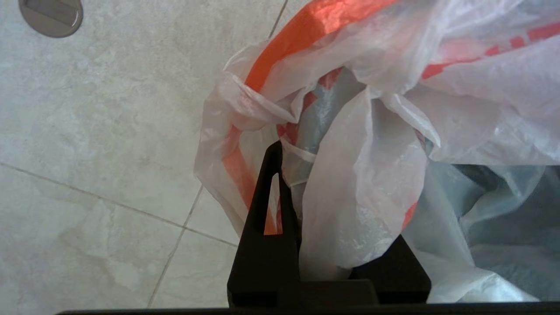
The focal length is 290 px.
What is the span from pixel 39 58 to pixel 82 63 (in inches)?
1.73

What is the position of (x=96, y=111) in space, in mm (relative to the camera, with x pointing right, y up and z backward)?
(-219, 59, -340)

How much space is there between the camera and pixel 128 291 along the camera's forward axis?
15.17 inches

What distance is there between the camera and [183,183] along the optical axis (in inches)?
14.59

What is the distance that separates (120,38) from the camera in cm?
33.3

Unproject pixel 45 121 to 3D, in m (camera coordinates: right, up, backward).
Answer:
(-0.274, 0.046, -0.333)

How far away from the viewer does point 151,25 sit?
33.8 centimetres

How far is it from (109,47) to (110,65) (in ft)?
0.067

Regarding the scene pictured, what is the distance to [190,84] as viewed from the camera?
0.354 metres

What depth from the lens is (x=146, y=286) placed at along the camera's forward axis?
388 millimetres

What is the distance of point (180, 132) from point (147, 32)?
0.123 metres

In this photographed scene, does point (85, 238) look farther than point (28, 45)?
Yes

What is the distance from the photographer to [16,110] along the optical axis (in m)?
0.326

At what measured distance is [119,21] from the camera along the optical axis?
1.083 feet

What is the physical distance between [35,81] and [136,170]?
0.148 meters

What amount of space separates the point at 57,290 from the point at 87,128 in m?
0.219

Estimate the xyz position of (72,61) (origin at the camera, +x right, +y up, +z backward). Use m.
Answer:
(-0.238, 0.115, -0.328)

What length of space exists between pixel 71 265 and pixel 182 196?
168 millimetres

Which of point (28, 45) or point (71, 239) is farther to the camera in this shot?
point (71, 239)

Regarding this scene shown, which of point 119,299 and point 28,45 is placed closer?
point 28,45

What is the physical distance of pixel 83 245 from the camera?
36.5 centimetres
